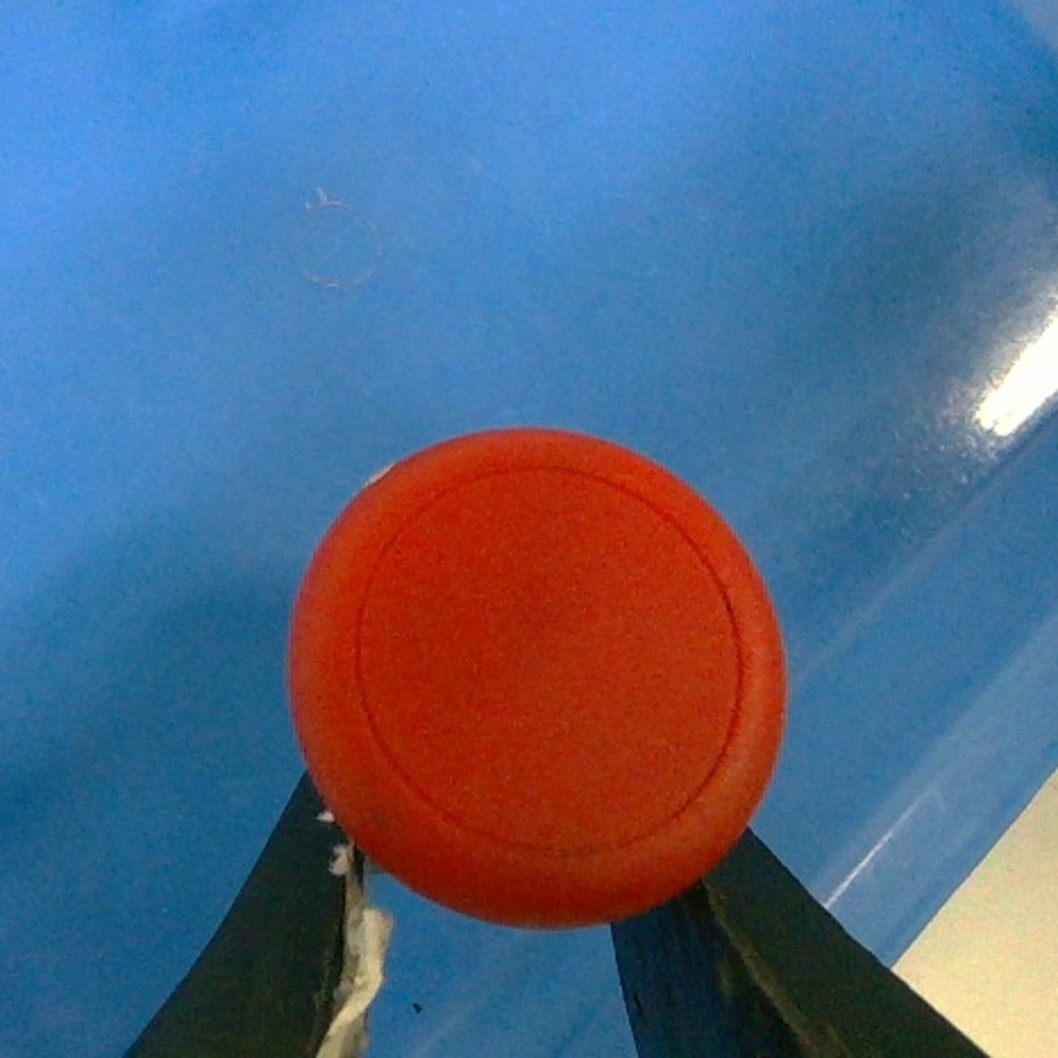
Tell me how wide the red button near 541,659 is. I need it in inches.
about 1.5 inches
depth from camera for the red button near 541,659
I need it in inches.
about 2.8 inches
